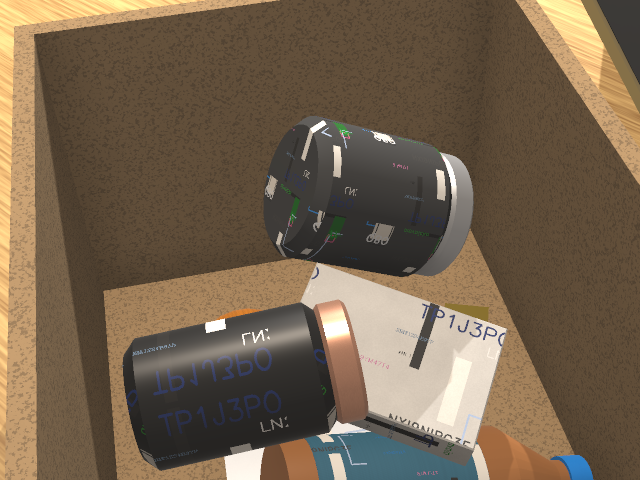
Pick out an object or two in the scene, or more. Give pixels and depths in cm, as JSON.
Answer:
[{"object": "jar", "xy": [243, 383], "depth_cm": 44.9}]

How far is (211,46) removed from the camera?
0.605m

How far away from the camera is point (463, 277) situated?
0.725 m

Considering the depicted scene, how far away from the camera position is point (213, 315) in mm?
706

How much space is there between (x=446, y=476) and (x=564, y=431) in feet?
0.470

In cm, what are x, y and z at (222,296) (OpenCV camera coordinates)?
(-7.0, 4.1, 71.9)

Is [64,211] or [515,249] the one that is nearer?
[64,211]

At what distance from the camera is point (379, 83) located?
0.650 m

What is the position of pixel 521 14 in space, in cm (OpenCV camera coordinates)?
(11.7, -13.0, 57.9)

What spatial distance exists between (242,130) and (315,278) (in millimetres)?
147

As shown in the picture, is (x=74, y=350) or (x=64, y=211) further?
(x=64, y=211)

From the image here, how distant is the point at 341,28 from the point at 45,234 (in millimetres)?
233

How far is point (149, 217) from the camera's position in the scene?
0.688 meters

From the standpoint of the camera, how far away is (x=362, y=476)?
502 mm

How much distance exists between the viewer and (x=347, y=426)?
62.2 cm

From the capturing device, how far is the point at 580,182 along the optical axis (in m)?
0.535

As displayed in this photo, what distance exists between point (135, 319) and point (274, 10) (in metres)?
0.244

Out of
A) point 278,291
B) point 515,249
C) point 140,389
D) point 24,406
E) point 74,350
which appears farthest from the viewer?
point 278,291
